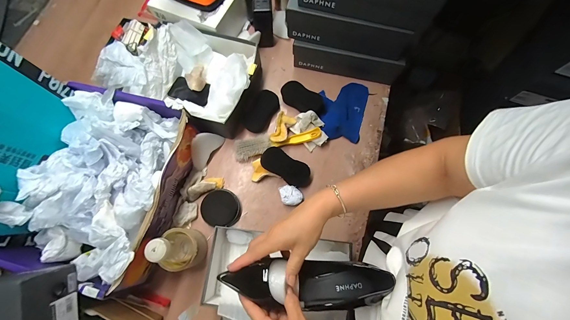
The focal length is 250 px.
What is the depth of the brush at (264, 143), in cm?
67.3
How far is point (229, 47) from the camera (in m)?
0.617
